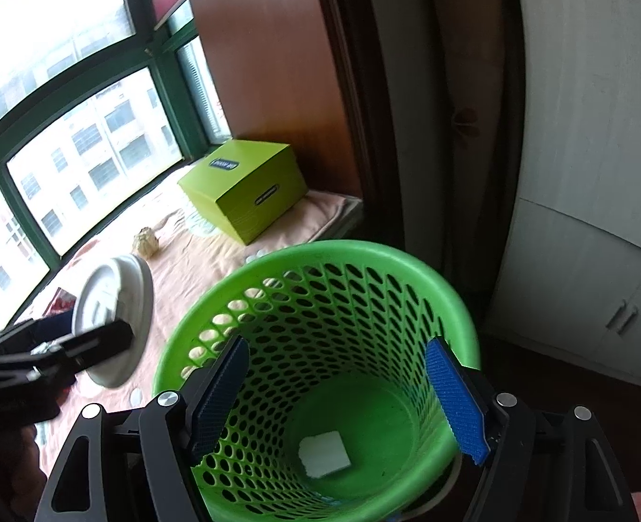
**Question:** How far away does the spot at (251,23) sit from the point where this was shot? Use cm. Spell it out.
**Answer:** thirty-one centimetres

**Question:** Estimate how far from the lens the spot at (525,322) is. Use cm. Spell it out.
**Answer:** sixty-three centimetres

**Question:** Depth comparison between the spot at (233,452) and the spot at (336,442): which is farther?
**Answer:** the spot at (336,442)

